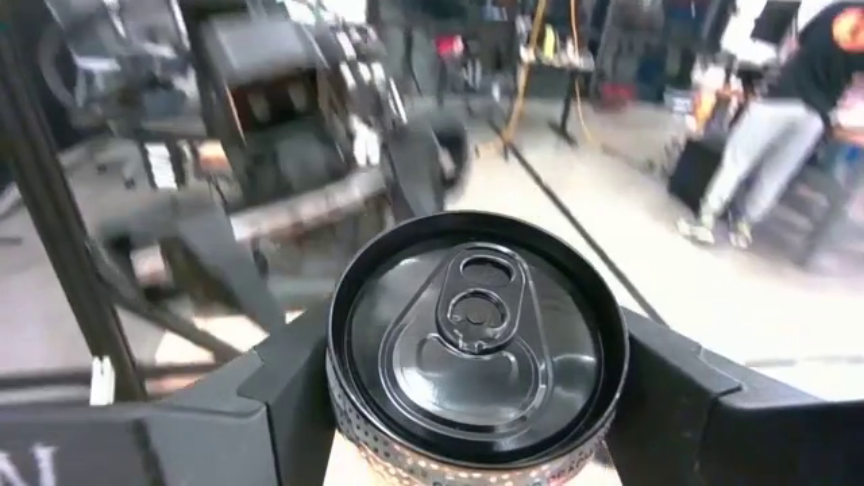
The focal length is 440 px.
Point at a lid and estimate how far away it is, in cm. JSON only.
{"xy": [473, 351], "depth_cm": 7.8}
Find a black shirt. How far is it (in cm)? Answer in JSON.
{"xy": [817, 72], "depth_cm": 238.6}
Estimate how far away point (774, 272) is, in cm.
264.8
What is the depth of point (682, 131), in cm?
486.3
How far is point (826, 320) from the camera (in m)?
2.286
